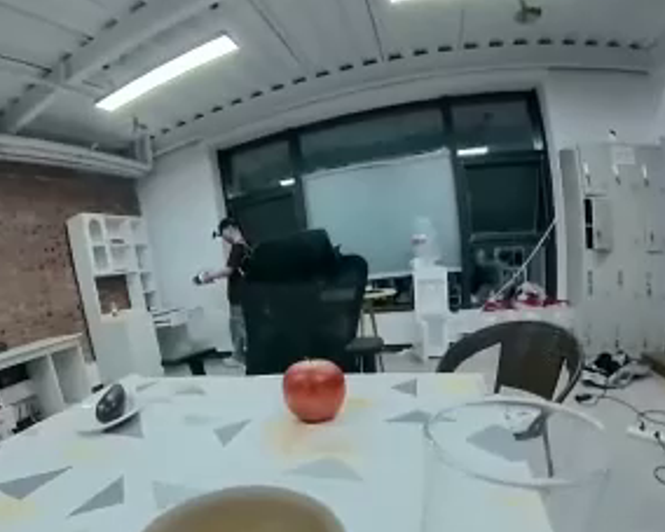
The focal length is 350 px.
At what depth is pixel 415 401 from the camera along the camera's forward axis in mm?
452

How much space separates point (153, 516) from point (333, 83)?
13.632 ft

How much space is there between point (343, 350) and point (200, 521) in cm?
113.2

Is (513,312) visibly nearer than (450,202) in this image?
Yes

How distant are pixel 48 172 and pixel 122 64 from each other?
1.46m

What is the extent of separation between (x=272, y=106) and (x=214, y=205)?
1.26 meters

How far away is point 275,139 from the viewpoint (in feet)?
14.34

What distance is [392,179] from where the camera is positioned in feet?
13.39

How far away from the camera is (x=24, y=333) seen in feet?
7.98

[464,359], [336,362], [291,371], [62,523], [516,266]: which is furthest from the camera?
[516,266]

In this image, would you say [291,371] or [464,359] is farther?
[464,359]

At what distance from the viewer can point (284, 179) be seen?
433.6 centimetres

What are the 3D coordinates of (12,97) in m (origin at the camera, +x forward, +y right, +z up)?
(2.331, -2.519, 1.704)

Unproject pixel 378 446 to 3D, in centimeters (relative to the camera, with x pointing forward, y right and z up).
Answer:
(33.8, 5.4, -17.9)

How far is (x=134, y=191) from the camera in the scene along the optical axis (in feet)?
14.26

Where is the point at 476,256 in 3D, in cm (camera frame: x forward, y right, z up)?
(387.7, 149.8, 14.2)

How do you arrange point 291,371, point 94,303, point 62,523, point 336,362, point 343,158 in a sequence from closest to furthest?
point 62,523 < point 291,371 < point 336,362 < point 94,303 < point 343,158

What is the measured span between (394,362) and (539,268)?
1.84 metres

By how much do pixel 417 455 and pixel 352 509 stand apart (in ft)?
0.34

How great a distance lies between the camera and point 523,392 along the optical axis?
4.190 ft

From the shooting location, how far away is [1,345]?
7.134ft

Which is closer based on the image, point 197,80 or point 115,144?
point 197,80

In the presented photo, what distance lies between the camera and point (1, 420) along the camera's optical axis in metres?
1.55
